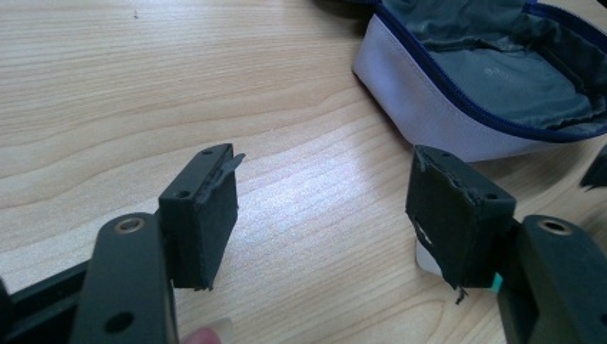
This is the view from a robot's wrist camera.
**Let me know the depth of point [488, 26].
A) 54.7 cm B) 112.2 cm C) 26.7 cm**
C) 26.7 cm

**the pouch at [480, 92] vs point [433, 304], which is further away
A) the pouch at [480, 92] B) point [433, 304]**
A) the pouch at [480, 92]

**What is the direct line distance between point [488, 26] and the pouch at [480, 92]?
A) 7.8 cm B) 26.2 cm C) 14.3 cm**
A) 7.8 cm

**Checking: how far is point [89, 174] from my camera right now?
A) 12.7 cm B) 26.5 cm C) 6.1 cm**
A) 12.7 cm

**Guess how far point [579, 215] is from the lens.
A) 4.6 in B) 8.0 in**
B) 8.0 in

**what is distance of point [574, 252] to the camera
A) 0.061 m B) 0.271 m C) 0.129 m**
A) 0.061 m

